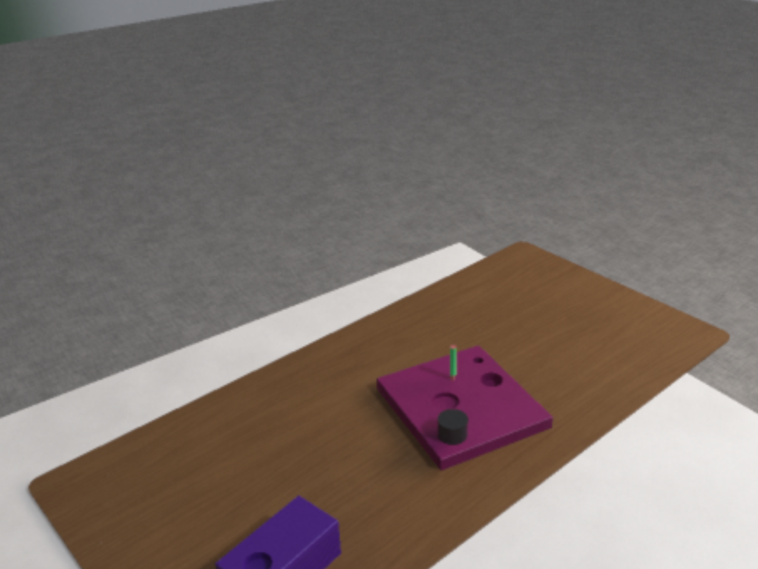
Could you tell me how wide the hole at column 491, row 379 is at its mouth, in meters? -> 0.016 m
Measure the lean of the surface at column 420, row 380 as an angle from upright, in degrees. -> 90°
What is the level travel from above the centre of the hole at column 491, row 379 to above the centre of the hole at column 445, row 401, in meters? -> 0.041 m
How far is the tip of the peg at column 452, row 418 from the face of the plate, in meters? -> 0.014 m
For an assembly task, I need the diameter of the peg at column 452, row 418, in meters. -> 0.020 m
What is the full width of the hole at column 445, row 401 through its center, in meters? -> 0.019 m
